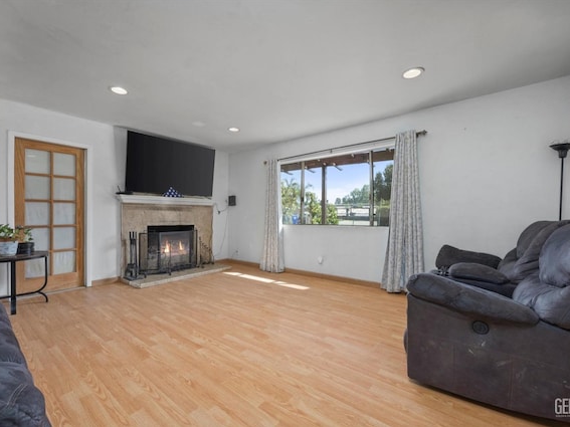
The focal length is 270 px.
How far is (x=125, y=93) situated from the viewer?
3016mm

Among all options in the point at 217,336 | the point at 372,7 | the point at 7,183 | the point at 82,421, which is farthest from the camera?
the point at 7,183

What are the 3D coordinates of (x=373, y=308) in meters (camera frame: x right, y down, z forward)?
(1.02, 1.11, 3.18)

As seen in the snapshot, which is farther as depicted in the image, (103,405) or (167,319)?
(167,319)

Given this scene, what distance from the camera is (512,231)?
3.14 metres

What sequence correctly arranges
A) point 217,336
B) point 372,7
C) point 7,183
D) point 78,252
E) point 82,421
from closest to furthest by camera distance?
point 82,421 → point 372,7 → point 217,336 → point 7,183 → point 78,252

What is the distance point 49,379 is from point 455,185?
435 cm

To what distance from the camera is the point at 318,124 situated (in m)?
4.21

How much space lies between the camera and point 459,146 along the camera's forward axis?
3.46 m

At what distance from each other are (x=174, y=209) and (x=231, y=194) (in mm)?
1440

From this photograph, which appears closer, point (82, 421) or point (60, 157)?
point (82, 421)

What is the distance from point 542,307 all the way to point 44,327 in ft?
12.5

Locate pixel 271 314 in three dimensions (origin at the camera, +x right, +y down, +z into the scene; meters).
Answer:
(-0.15, 1.11, 2.93)

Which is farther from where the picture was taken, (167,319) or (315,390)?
(167,319)

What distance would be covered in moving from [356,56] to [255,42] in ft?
2.95

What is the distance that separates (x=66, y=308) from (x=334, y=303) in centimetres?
312

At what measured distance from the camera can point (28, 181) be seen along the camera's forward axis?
3.42 meters

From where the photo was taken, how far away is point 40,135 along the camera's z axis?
11.3 feet

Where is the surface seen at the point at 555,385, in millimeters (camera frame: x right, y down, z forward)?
(1338, 855, 1405)

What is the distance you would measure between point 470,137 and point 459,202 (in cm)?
80

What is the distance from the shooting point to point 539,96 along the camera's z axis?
301cm

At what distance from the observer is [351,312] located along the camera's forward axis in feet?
9.97

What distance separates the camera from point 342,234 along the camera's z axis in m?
4.47
